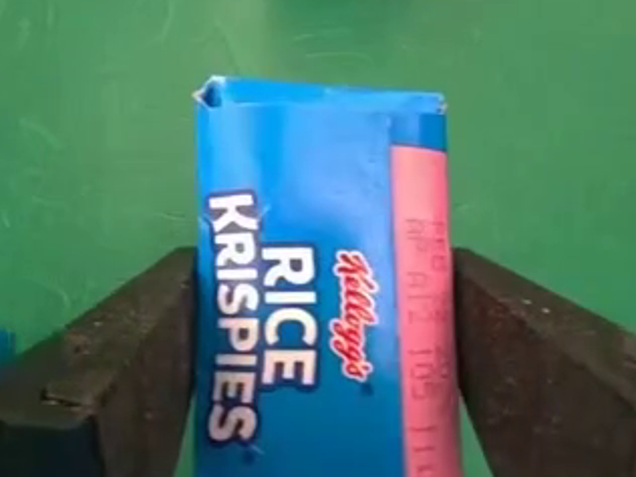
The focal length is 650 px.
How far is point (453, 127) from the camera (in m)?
0.232
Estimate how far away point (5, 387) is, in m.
0.061
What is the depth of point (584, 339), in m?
0.072
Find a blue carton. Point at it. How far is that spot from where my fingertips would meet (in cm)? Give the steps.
Where the fingertips would meet: pixel (323, 275), depth ≈ 11.0 cm
Blue carton: pixel (327, 393), depth ≈ 9.0 cm
Forward = object depth - fingertip depth = 9.0 - 11.0 = -2.0 cm
Right of the fingertips ≈ -0.1 cm
Down from the fingertips ≈ 1.3 cm
Straight-line distance = √(forward² + right² + down²) = √((-2.0)² + (-0.1)² + 1.3²) = 2.4 cm
